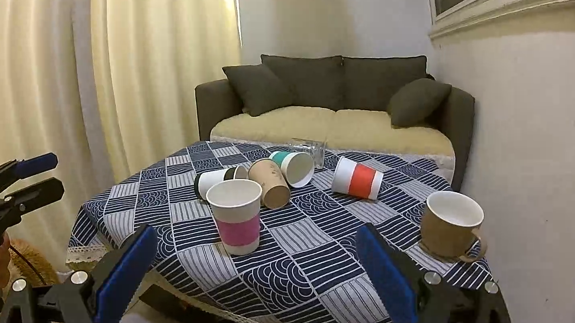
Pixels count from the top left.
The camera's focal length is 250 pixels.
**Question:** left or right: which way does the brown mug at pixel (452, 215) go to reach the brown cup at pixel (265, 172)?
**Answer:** left

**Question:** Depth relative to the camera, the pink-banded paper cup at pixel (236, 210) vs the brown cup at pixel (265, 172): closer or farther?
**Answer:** closer

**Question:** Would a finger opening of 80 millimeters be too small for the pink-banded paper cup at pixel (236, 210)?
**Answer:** No.

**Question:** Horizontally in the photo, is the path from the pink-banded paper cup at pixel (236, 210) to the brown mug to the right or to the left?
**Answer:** right

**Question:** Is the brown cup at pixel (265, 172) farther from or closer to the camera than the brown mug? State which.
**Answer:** farther

